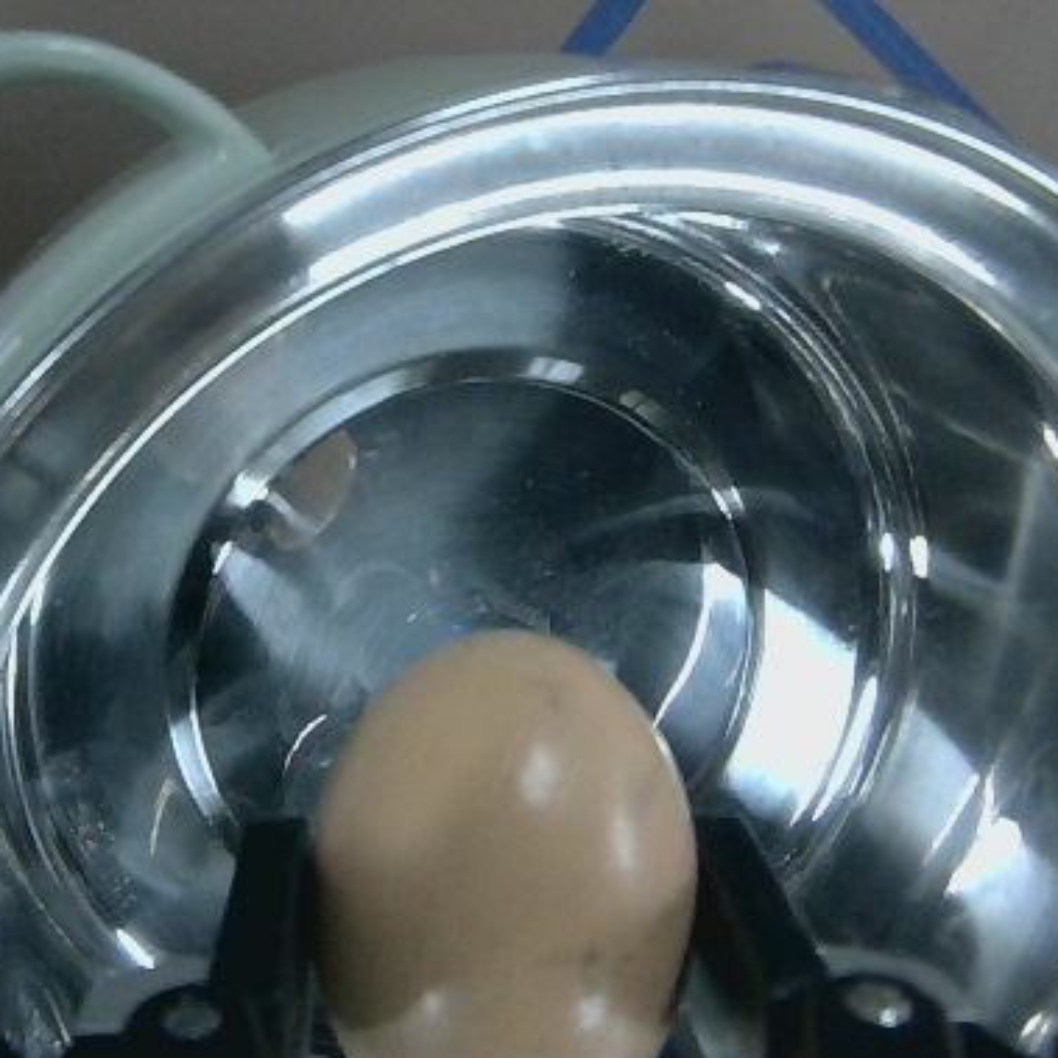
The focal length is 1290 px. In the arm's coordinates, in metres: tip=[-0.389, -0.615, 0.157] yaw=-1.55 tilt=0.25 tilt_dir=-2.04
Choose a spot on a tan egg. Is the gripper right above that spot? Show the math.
Tan egg: pixel (509, 858)
Going straight down, the gripper lands at: (489, 892)
Gap right in the image ≈ -0.006 m
Gap up in the image ≈ 0.019 m
Image right, in the arm's axes = (cos(yaw), sin(yaw)) = (cos(-1.55), sin(-1.55)) = (0.021, -1.000)
Image up, in the arm's axes = (-sin(yaw), cos(yaw)) = (1.000, 0.021)
Move = gap right × image right + gap up × image up = -0.006 × (0.021, -1.000) + 0.019 × (1.000, 0.021) = (0.019, 0.006) m
Target = tip + move = (-0.389, -0.615) + (0.019, 0.006) = (-0.370, -0.609) m
Length of the move = √(0.019² + 0.006²) = 0.01992 m
Lined up (within 0.02 m)? 0.01992 < 0.02, so yes
